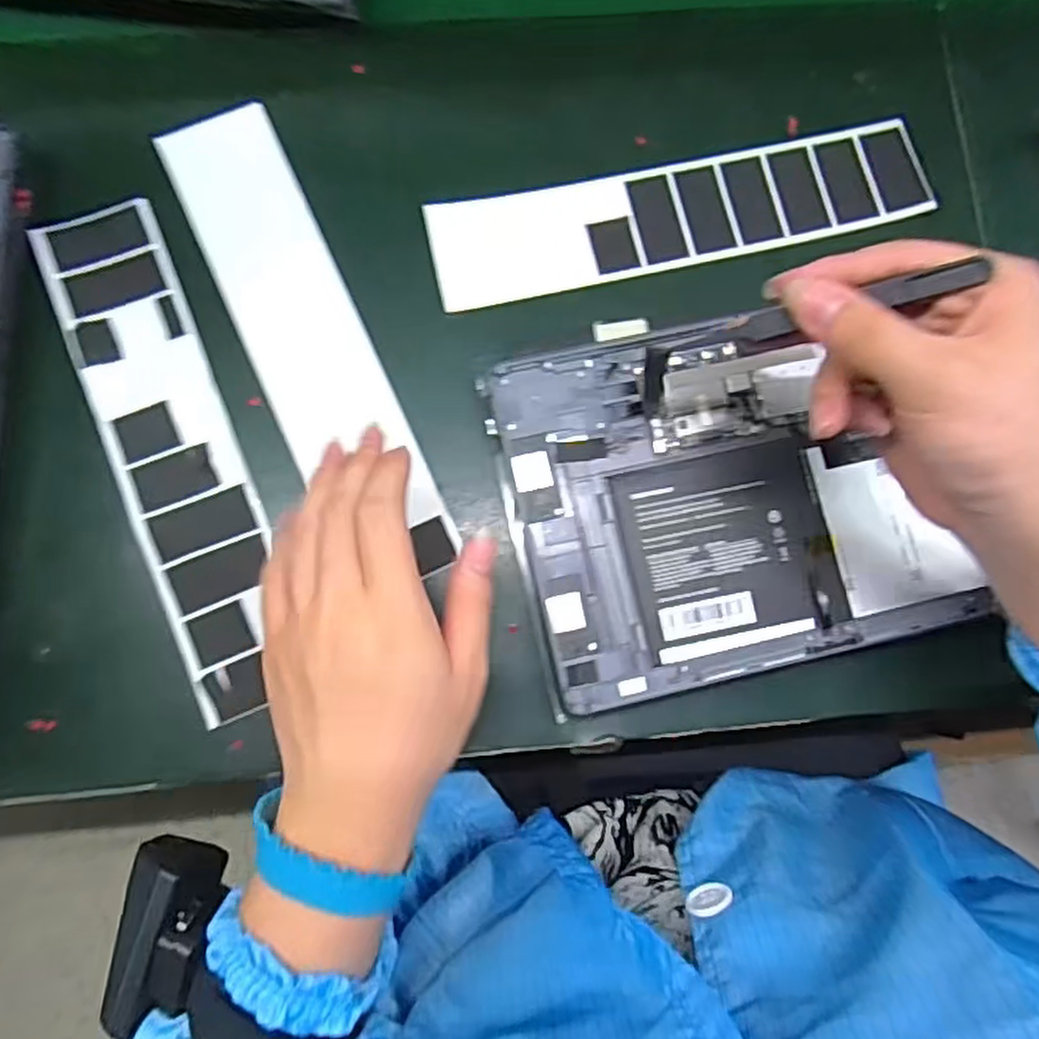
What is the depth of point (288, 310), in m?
0.373
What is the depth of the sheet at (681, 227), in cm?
39.9
